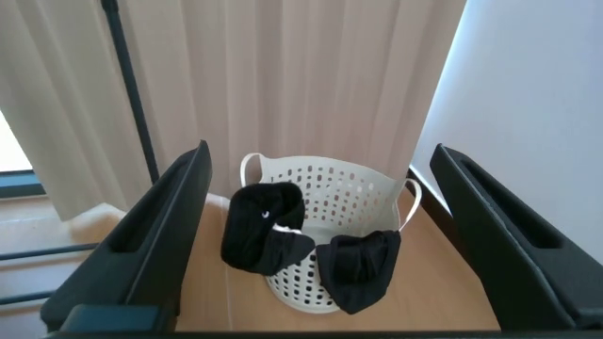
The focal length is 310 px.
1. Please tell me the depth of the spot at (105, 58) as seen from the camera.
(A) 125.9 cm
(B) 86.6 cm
B
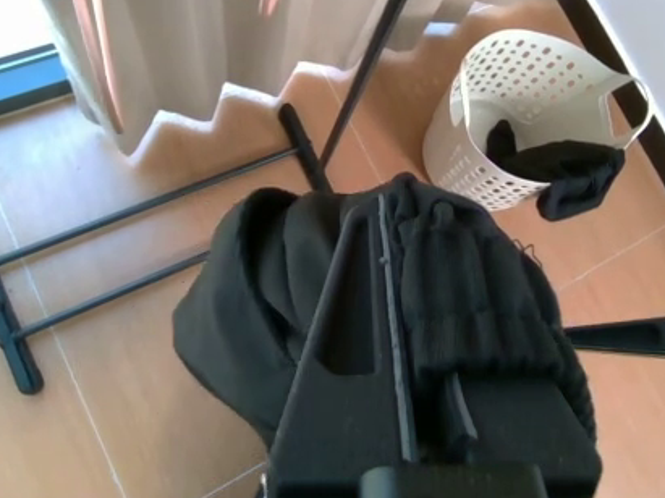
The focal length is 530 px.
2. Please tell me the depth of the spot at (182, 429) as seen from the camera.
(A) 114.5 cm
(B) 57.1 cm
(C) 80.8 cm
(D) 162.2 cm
A
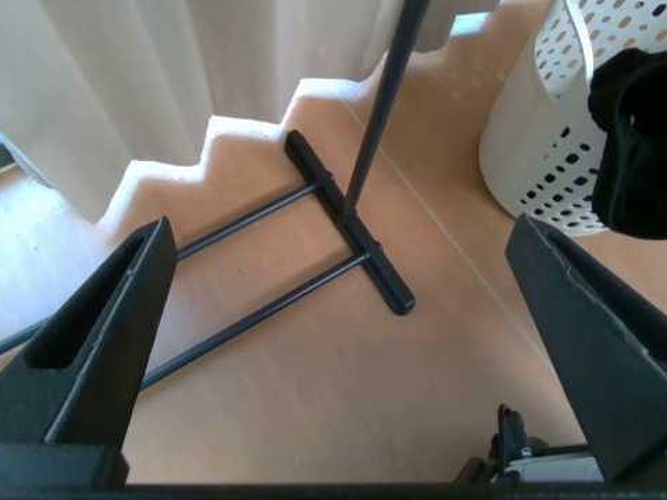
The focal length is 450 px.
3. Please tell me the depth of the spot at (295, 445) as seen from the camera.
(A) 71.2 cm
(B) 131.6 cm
A
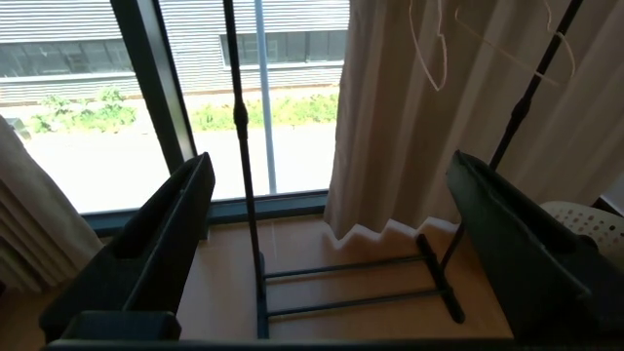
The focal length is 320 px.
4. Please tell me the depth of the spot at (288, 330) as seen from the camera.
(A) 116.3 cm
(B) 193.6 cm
A
